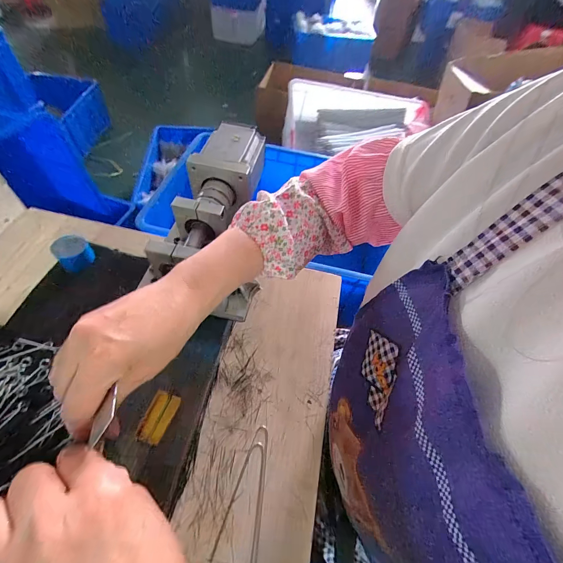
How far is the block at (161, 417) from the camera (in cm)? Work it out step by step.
Edge pixels: (171, 393), (144, 443)
True size ≈ 6.3 cm
Size in pixels = √((171 − 144)² + (443 − 393)²) = 57 px
Focal length ≈ 290 px
Depth = focal length × true size ÷ size in pixels = 290 × 6.3 ÷ 57 = 32.1 cm
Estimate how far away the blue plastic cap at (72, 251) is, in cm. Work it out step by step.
Edge pixels: (61, 236), (83, 269)
True size ≈ 6.5 cm
Size in pixels = √((83 − 61)² + (269 − 236)²) = 40 px
Depth = focal length × true size ÷ size in pixels = 290 × 6.5 ÷ 40 = 47.1 cm
